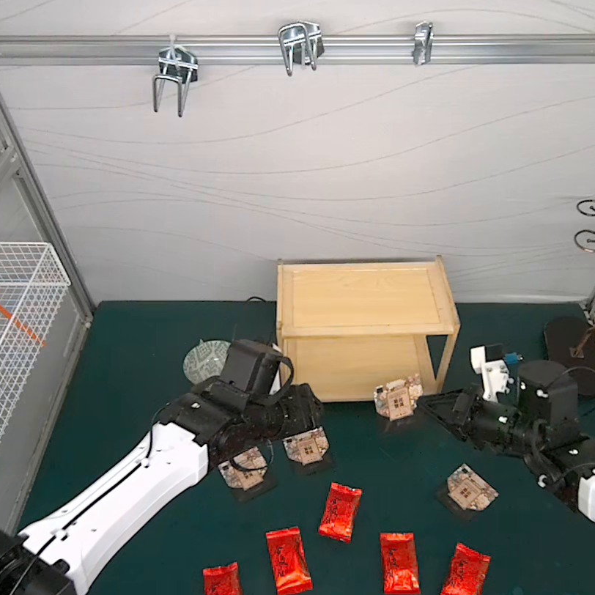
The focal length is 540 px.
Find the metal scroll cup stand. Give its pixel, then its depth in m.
(590, 241), 0.877 m
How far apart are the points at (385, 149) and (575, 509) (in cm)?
69.4
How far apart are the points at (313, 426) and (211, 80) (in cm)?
59.1
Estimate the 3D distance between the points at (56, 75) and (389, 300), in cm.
66.2
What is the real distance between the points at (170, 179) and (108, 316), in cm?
38.2
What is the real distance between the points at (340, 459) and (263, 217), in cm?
50.6
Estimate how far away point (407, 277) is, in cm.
99.7
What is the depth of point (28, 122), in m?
0.94
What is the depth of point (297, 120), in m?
0.94
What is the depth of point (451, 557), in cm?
85.5
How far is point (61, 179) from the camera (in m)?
1.02
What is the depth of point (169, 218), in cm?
107.6
